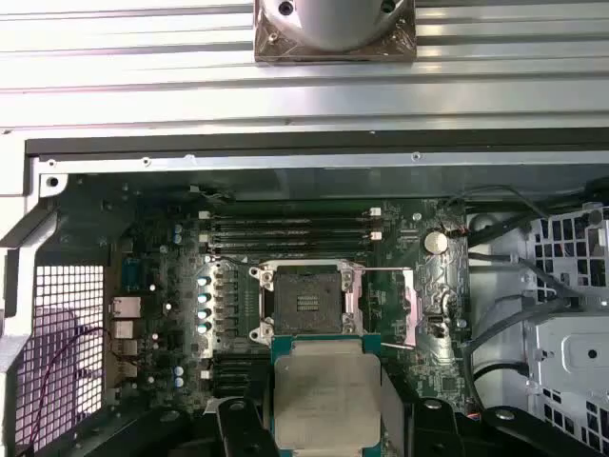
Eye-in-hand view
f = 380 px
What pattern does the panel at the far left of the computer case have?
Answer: A grid of small holes
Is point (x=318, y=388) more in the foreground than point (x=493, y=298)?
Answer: Yes
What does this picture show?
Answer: A gripper holds a processor over the open socket of a green motherboard inside a computer case.
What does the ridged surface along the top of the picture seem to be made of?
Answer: Silvery metal
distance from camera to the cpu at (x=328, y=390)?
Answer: 15.2 centimeters
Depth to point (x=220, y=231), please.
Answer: 33.5 centimeters
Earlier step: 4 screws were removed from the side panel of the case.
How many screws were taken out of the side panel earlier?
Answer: 4 screws were taken out of the side panel.
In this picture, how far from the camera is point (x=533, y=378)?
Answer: 25.3 centimeters
